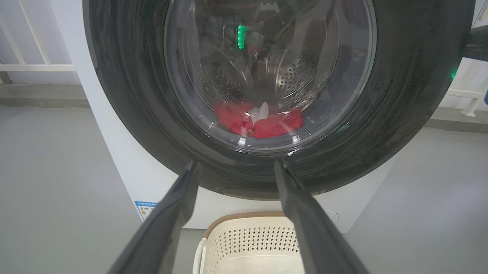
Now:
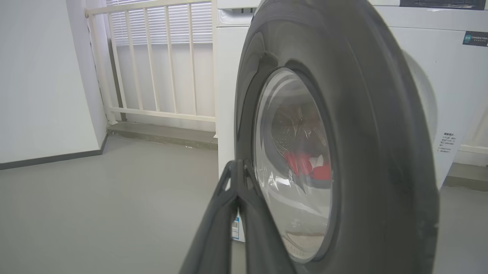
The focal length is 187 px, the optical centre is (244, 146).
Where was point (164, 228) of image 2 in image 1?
[64, 230]
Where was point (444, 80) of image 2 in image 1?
out of view
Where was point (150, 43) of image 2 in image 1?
out of view
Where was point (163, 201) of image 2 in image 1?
[64, 189]
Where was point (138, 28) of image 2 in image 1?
out of view
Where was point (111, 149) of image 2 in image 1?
out of view
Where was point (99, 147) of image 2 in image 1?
out of view
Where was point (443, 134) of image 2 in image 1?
hidden
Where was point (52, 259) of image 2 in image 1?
out of view
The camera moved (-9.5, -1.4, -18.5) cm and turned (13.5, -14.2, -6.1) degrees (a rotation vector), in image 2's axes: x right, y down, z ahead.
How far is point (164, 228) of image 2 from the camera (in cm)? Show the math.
Match in image 1: (64, 230)
Lens distortion: too large to triangulate
Depth by eye ≈ 76.0 cm
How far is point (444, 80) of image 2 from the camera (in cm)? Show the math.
Match in image 1: out of view, so can't triangulate
Depth by eye ≈ 36.2 cm
